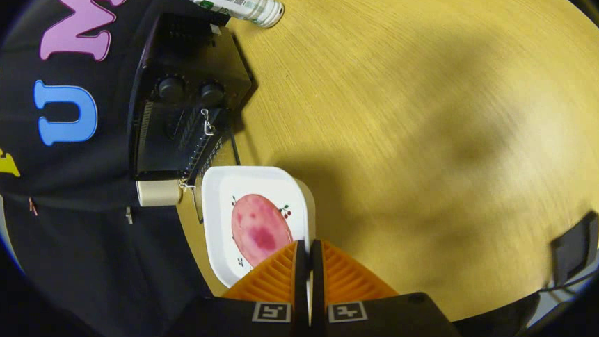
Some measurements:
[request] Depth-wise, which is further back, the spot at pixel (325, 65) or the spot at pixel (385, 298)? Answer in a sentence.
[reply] The spot at pixel (325, 65) is further away.
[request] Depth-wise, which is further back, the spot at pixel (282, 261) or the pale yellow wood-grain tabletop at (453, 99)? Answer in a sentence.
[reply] The pale yellow wood-grain tabletop at (453, 99) is further away.
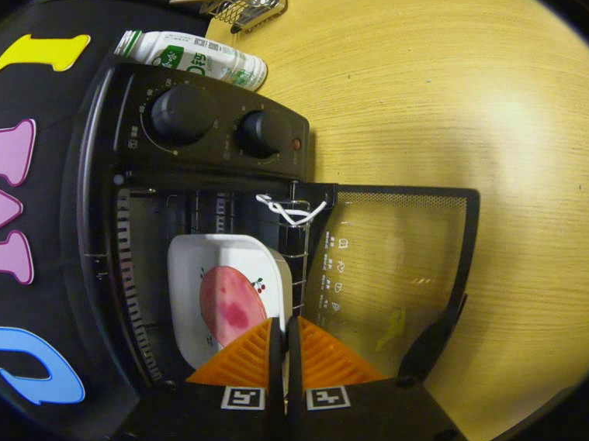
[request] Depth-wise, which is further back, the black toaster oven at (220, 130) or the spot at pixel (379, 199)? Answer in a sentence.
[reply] The spot at pixel (379, 199) is further away.
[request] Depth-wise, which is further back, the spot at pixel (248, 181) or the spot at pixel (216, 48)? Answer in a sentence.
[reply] The spot at pixel (216, 48) is further away.
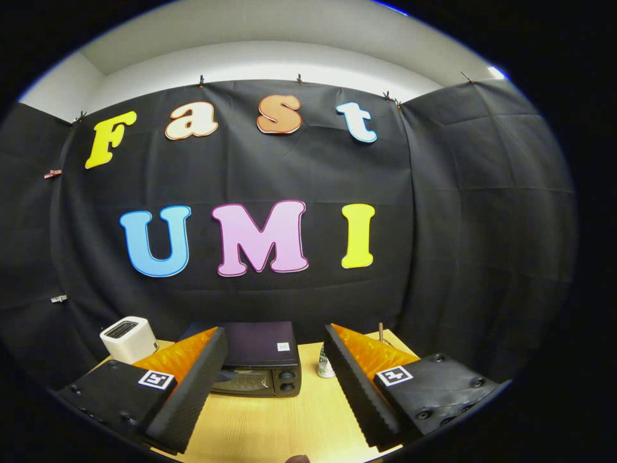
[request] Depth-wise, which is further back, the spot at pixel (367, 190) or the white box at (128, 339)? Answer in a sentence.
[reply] The spot at pixel (367, 190) is further away.
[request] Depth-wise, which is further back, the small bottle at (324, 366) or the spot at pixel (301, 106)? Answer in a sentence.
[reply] The spot at pixel (301, 106) is further away.
